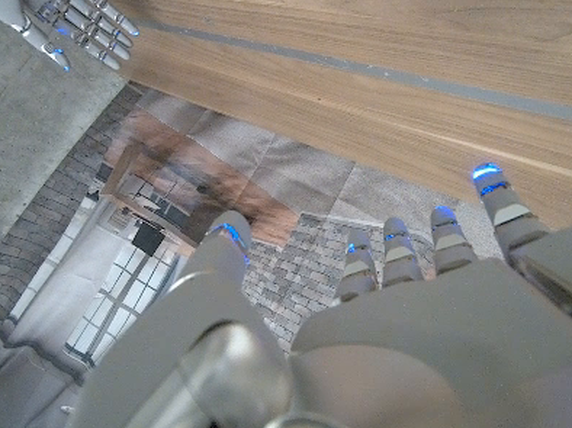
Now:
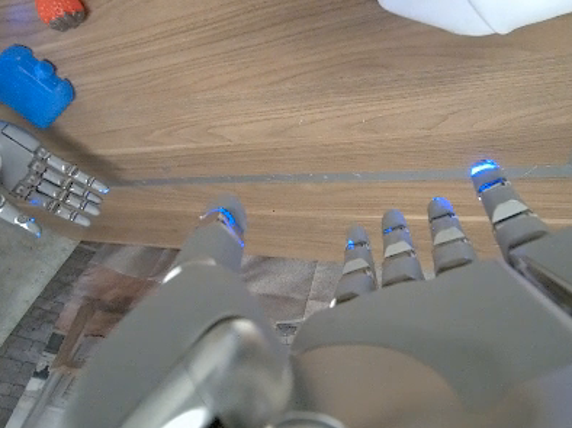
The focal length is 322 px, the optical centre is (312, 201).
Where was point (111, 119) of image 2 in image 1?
out of view
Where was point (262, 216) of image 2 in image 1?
[305, 101]
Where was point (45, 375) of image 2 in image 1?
[96, 198]
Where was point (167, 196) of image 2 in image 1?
[210, 54]
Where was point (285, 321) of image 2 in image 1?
[311, 213]
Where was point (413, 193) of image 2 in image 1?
[487, 120]
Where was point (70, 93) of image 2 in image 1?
out of view
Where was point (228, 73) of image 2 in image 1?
out of view
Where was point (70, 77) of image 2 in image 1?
out of view
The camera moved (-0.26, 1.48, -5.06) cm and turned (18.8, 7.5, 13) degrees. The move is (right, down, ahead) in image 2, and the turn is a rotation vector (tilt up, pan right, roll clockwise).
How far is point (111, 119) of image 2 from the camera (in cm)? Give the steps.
Match in image 1: out of view, so can't triangulate
Depth ≈ 50.5 cm
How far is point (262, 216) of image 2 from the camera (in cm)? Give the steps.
Match in image 1: (305, 101)
Lens distortion: small, but non-square pixels can throw off triangulation
Depth ≈ 63.4 cm
